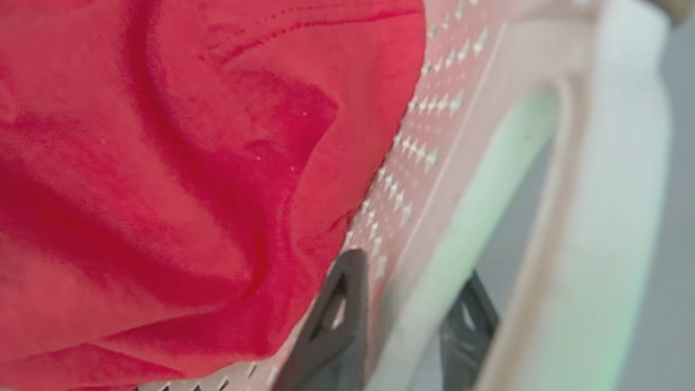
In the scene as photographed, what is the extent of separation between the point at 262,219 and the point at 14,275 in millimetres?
77

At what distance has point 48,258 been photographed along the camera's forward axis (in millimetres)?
168

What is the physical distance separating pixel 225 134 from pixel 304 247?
4.6 centimetres

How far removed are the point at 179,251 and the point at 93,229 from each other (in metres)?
0.027

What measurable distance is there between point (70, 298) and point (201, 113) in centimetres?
7.1

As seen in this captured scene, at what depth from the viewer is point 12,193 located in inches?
6.65

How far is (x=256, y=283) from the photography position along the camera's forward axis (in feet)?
0.620

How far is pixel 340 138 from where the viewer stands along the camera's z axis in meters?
0.168

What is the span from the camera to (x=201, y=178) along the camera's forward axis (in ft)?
0.592

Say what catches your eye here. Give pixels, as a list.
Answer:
- red garment [42, 127]

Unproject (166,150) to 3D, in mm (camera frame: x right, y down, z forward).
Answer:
(-59, -15, 176)

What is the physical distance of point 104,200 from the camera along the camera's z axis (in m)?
0.174

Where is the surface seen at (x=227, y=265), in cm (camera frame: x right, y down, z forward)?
(-4.2, 2.4, 18.3)

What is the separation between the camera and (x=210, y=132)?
17.6cm

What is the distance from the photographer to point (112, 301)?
0.563 feet
